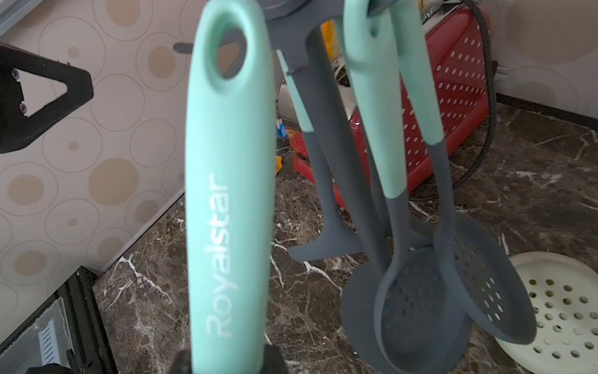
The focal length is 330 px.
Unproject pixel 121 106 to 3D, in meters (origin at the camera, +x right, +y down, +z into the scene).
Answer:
(-0.339, -0.145, 0.579)

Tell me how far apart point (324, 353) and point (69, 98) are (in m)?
0.402

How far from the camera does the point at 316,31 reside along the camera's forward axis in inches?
5.50

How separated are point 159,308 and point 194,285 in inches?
21.54

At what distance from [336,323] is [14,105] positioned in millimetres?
421

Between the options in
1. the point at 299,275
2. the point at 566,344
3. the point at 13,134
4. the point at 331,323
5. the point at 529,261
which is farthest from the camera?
the point at 299,275

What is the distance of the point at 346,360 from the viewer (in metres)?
0.437

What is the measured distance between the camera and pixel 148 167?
2.212ft

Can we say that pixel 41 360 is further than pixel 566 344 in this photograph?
Yes

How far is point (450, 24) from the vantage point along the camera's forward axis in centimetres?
42.5

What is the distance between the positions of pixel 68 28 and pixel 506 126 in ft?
2.242

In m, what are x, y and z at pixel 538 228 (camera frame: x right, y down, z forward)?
(0.273, 0.044, 0.466)

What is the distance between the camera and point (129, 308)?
0.569m

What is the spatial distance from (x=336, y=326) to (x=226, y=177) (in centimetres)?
42.8

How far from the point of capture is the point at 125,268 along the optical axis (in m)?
0.622

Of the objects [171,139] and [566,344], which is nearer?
[566,344]

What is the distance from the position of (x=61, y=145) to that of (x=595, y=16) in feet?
2.563

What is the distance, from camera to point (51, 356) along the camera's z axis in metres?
0.555

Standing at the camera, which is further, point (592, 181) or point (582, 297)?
point (592, 181)

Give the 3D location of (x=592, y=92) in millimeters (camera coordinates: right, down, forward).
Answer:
(375, -118, 529)

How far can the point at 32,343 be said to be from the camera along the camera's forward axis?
585 mm

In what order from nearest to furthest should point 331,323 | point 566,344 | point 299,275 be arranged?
point 566,344
point 331,323
point 299,275

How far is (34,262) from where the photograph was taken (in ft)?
1.925
